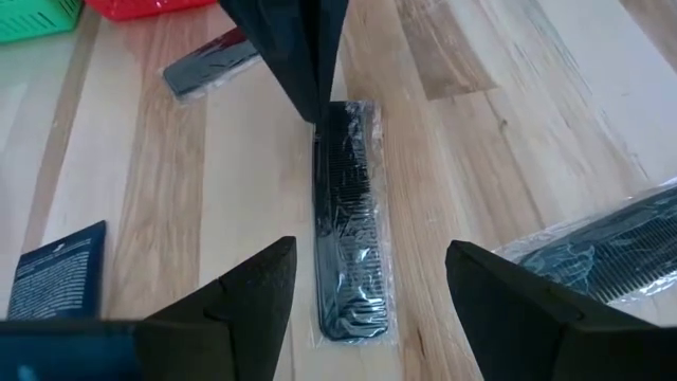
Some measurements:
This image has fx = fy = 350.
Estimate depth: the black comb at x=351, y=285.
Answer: Around 15.4 cm
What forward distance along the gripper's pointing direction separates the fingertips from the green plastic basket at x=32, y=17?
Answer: Around 17.6 cm
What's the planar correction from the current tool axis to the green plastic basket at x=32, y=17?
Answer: Left: 23.0 cm, up: 8.6 cm
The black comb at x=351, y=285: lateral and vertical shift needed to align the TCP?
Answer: Left: 0.5 cm, down: 3.8 cm
